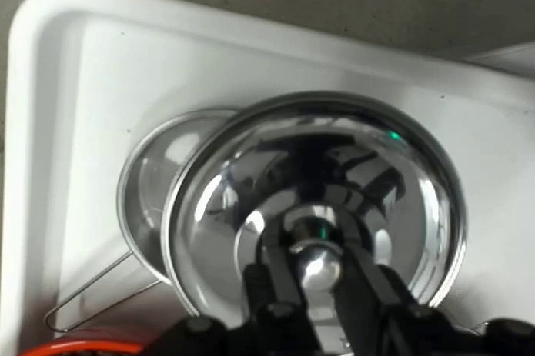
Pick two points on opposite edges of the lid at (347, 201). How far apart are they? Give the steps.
Actual size ~ 9.5 cm
Edges: (163, 221), (460, 189)
Size in the image = sqrt((460 - 163)**2 + (221 - 189)**2) = 299 px
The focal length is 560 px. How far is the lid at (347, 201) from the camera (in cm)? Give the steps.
Depth = focal length * actual size / size in the image = 560 * 9.5 / 299 = 17.8 cm
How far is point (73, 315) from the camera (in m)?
0.318
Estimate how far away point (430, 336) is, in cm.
12.1
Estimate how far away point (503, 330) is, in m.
0.120
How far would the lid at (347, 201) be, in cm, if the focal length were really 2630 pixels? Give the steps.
Depth = focal length * actual size / size in the image = 2630 * 9.5 / 299 = 83.6 cm
